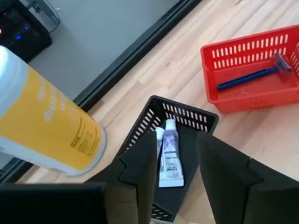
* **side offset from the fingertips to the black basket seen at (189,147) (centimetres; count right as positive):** 3.7
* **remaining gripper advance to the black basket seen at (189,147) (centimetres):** 19.7
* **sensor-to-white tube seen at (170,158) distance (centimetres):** 31.9
